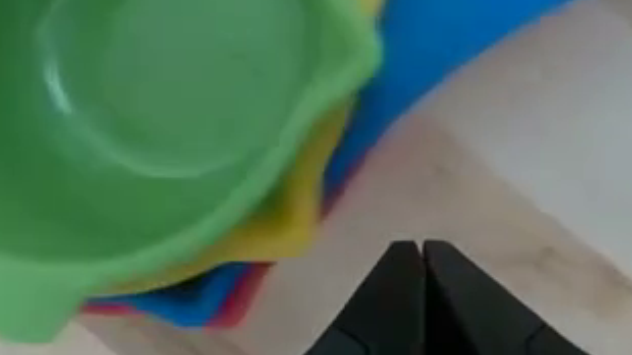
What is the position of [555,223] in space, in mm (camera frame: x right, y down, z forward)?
(53, 10, 146)

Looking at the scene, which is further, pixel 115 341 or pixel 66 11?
pixel 115 341

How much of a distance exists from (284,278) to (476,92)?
6.0cm

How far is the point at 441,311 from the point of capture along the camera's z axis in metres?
0.082

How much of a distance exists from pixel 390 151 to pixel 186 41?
5.0cm

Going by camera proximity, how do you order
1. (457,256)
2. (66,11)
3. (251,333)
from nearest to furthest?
(457,256) < (66,11) < (251,333)

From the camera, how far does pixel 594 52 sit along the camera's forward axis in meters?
0.142

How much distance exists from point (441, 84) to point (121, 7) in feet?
0.226

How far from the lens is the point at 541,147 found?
0.145 metres

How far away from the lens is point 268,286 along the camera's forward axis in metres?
0.153

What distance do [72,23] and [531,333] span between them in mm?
104

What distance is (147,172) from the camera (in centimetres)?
13.4

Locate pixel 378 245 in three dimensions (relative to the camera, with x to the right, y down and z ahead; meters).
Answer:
(0.014, 0.015, 0.150)

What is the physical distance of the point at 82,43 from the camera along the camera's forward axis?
0.133 metres

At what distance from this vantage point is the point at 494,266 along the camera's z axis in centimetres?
14.8

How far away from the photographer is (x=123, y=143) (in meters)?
0.135

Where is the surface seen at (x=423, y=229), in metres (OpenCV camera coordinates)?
(0.024, 0.012, 0.149)

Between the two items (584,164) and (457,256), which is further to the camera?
(584,164)

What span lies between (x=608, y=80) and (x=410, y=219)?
0.053 metres

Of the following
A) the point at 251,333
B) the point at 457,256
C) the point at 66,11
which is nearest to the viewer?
the point at 457,256

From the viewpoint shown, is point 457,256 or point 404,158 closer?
point 457,256

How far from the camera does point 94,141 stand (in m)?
0.133

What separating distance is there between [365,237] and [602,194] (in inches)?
2.10
